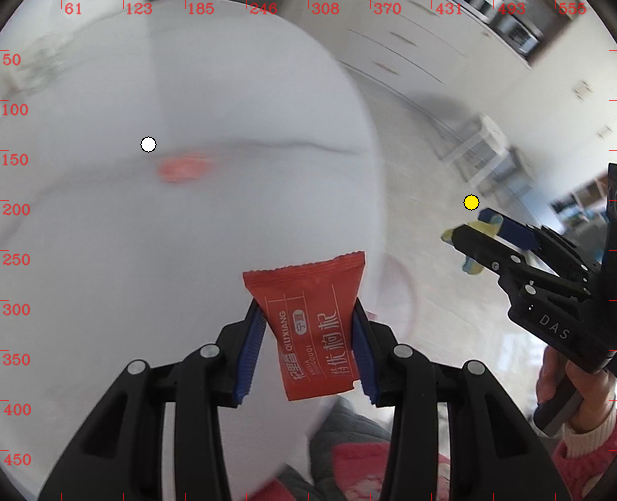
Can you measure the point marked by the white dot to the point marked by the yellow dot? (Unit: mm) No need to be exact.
1832 millimetres.
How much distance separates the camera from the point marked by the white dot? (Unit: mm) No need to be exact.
232 millimetres.
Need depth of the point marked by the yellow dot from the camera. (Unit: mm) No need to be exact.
1468 millimetres.
